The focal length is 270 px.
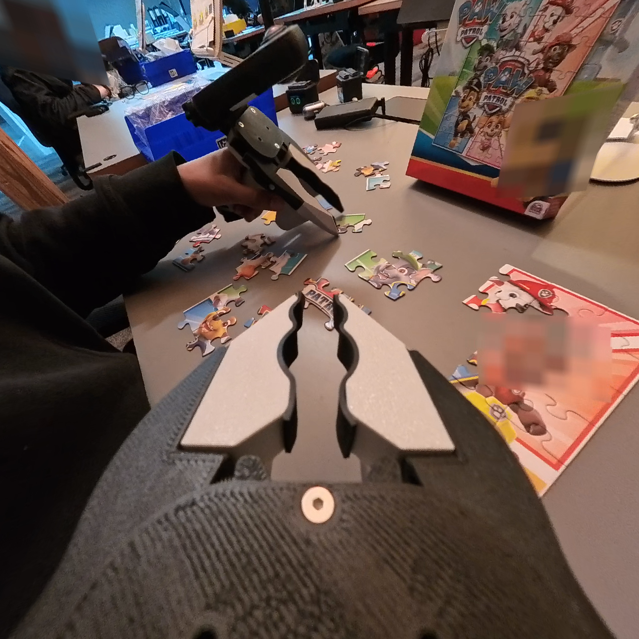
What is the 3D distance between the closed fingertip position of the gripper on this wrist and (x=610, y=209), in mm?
339

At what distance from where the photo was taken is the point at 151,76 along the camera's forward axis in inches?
60.46

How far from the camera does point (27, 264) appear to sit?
0.285 m

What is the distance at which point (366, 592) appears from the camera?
4.0cm

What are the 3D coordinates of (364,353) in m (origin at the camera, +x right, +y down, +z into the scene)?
(0.016, 0.012, 0.092)

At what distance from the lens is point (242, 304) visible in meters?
0.300

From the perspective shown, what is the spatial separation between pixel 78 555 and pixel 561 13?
0.413m

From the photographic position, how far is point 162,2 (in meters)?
4.180

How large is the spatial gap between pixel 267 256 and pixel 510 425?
0.974ft

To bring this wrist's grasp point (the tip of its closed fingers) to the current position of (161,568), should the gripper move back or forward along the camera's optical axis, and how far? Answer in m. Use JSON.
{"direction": "back", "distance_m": 0.110}

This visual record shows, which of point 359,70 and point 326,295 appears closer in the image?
point 326,295

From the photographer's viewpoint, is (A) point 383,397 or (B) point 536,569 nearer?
(B) point 536,569

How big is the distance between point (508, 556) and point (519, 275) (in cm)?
26.8

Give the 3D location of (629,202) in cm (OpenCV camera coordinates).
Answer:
(32.0, -12.1, 27.7)

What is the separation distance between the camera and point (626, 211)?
270mm

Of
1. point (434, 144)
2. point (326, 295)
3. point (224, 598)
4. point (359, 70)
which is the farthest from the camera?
point (359, 70)

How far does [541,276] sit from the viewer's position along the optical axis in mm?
243

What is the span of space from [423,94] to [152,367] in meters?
0.768

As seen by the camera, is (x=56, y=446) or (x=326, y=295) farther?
(x=326, y=295)

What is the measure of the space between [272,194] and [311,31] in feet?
9.722

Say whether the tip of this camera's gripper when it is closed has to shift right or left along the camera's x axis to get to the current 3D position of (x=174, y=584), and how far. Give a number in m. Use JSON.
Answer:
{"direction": "left", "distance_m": 0.022}

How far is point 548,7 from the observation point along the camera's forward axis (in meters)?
0.223

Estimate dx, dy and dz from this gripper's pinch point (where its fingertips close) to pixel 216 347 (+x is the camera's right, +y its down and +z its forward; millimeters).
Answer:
(-104, 42, 116)

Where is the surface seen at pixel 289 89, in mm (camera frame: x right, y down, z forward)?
(-77, -579, 675)

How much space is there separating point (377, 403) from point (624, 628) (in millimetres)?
170

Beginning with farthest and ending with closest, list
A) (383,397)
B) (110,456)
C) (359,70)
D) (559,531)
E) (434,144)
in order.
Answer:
(359,70) → (434,144) → (110,456) → (559,531) → (383,397)

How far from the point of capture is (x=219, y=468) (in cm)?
5.9
